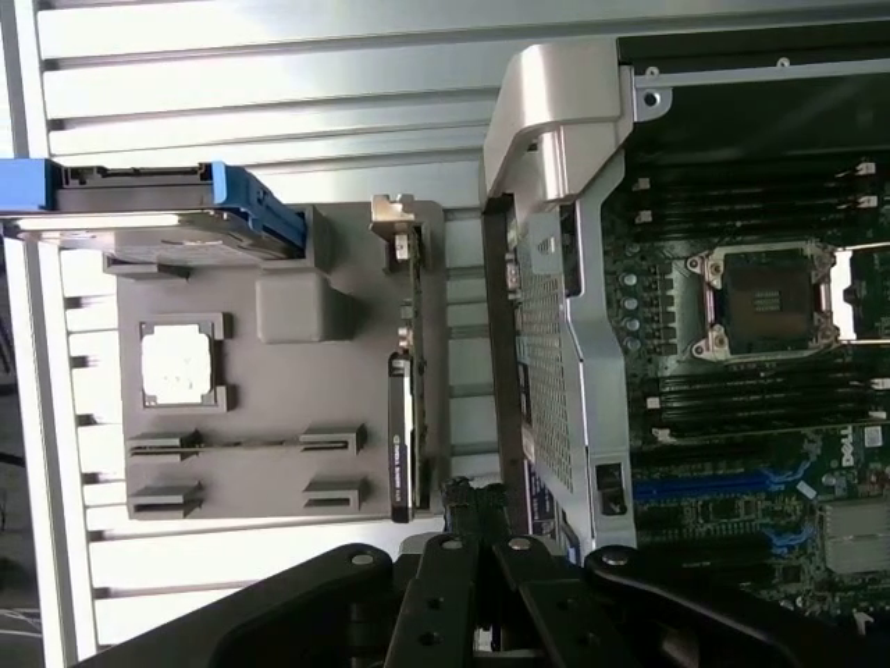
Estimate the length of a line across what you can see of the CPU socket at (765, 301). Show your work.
Physical span ≈ 8.1 cm
Endpoints: (704, 305), (829, 297)
Span in the image = sqrt((829 - 704)^2 + (305 - 297)^2) = 125 px
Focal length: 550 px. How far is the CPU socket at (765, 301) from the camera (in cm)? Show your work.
Depth = focal length * physical span / span in the image = 550 * 8.1 / 125 = 35.6 cm
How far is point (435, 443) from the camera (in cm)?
36.4
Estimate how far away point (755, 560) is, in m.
0.358
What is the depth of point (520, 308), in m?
0.331
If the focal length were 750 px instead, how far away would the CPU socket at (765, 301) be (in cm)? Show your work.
Depth = focal length * physical span / span in the image = 750 * 8.1 / 125 = 48.6 cm
